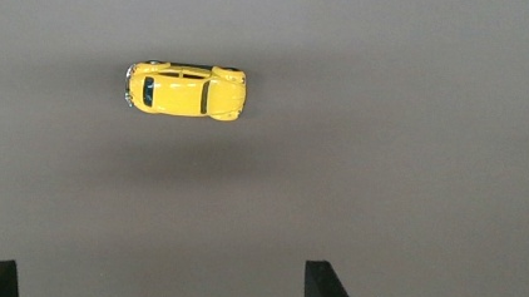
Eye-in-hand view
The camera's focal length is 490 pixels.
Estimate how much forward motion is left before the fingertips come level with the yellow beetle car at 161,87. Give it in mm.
about 262 millimeters
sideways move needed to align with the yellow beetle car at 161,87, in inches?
left: 0.7 inches
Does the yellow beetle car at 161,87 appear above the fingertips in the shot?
yes
